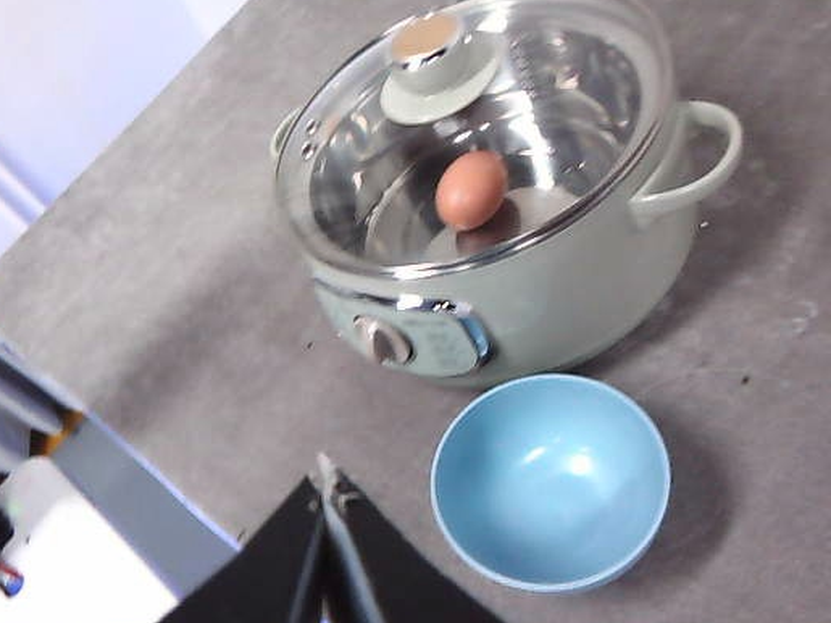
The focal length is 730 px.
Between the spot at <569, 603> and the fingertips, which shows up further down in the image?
the spot at <569, 603>
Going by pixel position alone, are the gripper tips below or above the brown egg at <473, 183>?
below
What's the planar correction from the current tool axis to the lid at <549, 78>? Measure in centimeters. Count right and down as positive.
[15, -7]
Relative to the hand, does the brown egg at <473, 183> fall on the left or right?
right
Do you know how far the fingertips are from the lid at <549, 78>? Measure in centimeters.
43
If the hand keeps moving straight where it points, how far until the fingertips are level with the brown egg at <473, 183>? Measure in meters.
0.36
